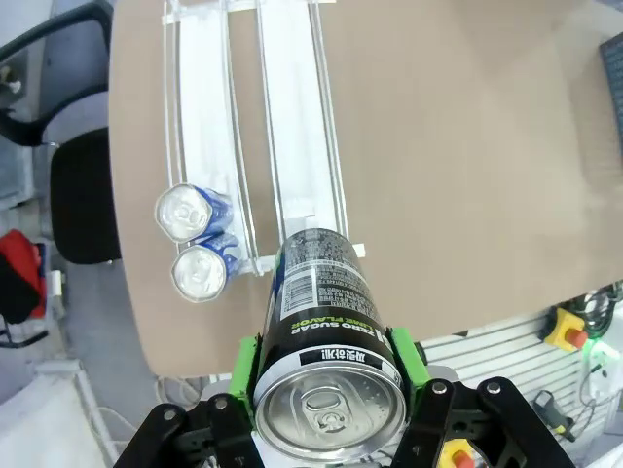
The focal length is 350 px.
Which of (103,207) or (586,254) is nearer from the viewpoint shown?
(586,254)

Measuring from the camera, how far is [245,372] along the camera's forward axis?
120 millimetres

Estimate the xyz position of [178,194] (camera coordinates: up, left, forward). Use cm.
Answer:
(5.1, 12.4, 29.3)

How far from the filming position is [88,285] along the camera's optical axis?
4.292ft

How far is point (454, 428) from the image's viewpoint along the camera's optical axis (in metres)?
0.098

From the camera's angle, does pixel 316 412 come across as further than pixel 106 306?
No

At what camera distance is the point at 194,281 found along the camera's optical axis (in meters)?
0.302

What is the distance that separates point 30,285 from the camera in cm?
106.7

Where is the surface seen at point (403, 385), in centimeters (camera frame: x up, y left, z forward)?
(-4.5, -2.9, 11.1)

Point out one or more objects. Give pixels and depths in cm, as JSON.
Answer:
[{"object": "black Pepsi can", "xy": [325, 342], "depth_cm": 11.2}, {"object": "tabletop", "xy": [448, 155], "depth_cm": 45.3}, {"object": "dispenser", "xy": [298, 117], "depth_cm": 42.6}]

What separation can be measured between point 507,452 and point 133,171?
1.579 feet

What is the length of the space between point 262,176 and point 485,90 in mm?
352

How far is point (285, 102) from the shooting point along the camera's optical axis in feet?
1.386

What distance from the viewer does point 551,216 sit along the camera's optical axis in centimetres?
47.9

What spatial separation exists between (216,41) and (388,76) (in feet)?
0.786

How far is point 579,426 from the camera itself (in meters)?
0.692

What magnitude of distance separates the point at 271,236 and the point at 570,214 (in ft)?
1.597

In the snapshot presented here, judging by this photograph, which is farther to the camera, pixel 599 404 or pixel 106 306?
pixel 106 306
